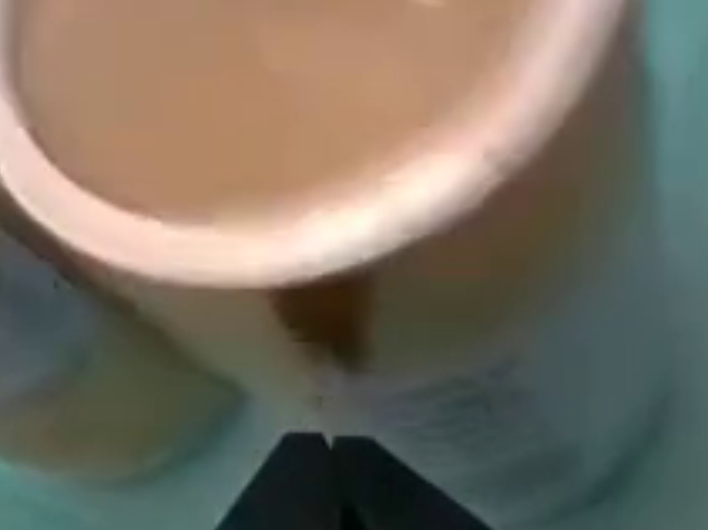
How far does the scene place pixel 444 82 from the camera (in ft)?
0.320

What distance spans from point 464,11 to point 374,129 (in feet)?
0.042

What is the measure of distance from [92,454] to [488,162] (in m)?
0.116

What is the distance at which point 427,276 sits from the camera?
8.4 centimetres

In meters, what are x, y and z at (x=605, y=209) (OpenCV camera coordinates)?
(0.021, -0.005, 0.096)

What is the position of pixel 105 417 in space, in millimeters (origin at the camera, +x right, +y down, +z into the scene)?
(-39, 24, 165)

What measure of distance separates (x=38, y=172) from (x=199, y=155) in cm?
1.5

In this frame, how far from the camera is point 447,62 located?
98 mm

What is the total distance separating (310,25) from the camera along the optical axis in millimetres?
103

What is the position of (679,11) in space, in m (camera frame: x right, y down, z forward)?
(0.058, -0.046, 0.207)

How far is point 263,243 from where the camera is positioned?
0.263 feet

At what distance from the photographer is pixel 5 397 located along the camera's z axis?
0.147 meters

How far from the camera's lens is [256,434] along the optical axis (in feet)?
0.634

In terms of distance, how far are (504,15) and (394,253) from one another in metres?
0.026

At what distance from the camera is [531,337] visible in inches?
4.04

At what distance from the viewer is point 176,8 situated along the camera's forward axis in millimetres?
101

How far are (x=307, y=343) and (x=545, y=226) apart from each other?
21 mm

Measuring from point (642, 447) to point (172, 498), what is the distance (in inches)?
3.18
